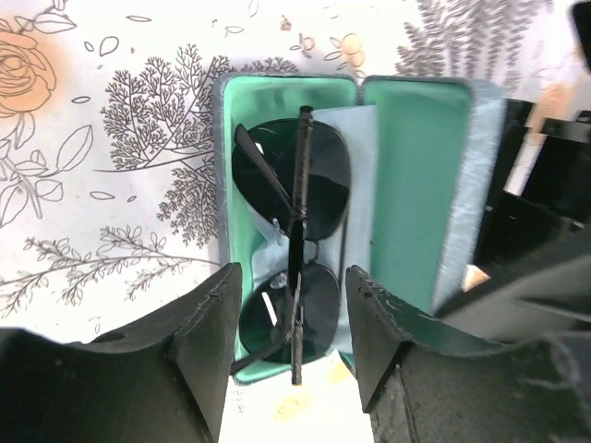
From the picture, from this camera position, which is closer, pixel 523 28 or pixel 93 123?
pixel 93 123

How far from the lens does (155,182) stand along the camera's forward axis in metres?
0.155

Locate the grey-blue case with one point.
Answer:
(224, 185)

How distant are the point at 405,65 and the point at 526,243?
0.116 m

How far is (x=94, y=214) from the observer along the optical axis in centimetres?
14.8

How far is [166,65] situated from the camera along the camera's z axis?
0.141 metres

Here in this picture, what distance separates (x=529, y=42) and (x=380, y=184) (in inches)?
6.50

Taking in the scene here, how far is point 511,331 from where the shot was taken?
0.145 meters

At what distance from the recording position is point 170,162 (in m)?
0.155

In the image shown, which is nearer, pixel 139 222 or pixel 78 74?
pixel 78 74

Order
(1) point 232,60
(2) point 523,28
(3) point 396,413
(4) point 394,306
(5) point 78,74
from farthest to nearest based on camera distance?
1. (2) point 523,28
2. (1) point 232,60
3. (5) point 78,74
4. (4) point 394,306
5. (3) point 396,413

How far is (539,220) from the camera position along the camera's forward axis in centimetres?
18.5

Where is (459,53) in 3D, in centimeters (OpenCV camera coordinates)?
(9.6, -10.2, 21.1)

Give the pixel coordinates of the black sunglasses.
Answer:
(294, 189)

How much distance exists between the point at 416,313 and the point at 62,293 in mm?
144

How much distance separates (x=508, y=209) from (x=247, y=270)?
5.97 inches

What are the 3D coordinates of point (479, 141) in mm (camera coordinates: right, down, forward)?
(62, -28, 120)

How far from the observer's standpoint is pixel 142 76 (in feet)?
0.455

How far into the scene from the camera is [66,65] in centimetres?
12.6
